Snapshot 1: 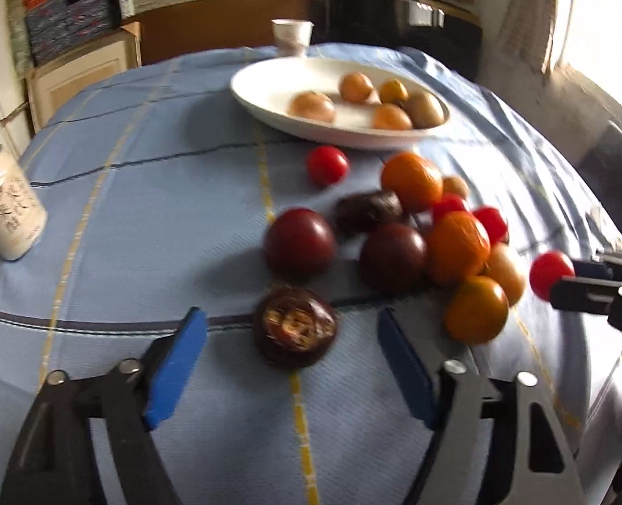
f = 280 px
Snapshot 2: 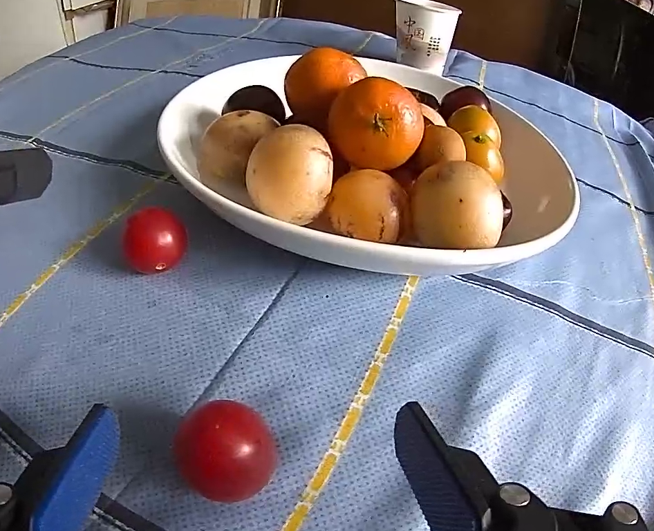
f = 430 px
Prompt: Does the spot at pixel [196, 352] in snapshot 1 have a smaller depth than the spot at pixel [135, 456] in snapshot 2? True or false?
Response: true

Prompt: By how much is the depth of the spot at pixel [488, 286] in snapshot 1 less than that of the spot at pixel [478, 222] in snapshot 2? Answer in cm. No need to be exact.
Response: 4 centimeters

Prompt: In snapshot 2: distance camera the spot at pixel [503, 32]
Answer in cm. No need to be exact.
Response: 102 centimeters

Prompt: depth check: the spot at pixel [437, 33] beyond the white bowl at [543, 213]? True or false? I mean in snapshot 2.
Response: true

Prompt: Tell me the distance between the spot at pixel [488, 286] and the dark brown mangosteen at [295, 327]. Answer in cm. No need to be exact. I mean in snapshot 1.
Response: 10 centimeters

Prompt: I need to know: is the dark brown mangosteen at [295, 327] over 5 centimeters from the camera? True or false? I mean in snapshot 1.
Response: true

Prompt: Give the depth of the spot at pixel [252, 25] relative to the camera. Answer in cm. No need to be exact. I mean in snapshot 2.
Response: 54 centimeters

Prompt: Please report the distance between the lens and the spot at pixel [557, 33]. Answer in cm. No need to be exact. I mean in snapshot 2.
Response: 95 centimeters

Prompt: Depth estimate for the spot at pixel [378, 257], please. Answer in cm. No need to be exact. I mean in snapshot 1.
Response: 14 centimeters

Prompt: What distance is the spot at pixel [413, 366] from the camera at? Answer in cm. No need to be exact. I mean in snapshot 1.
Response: 8 centimeters

